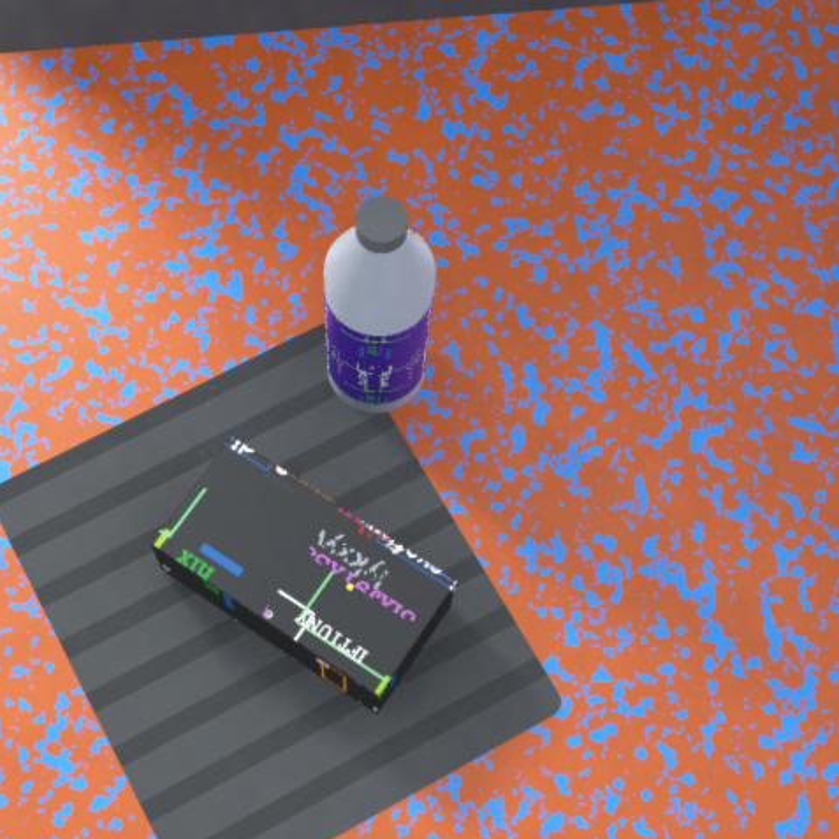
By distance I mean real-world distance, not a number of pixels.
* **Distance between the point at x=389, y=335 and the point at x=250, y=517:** 14.3 centimeters
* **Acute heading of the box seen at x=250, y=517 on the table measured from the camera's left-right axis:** 33°
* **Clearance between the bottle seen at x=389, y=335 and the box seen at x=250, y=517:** 8.0 centimeters
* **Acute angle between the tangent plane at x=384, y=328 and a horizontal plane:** 89°
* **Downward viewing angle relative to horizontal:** 67°
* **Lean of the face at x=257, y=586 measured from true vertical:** 90°
